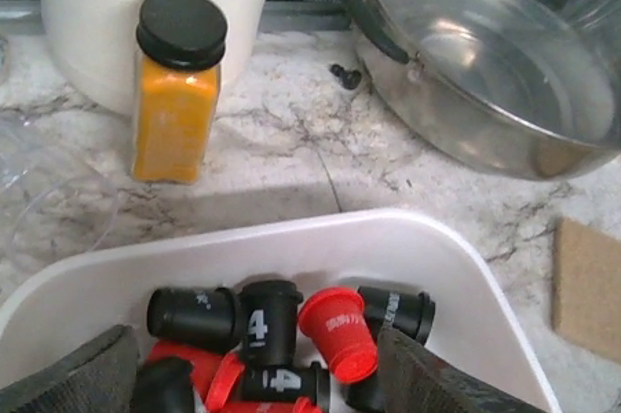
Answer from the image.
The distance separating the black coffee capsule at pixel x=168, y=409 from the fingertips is 8.9 cm.
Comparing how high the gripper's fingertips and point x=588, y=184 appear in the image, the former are lower.
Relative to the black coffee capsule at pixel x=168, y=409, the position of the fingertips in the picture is higher.
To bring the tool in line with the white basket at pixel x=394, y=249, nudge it right.
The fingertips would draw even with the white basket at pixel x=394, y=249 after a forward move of 12.3 cm.
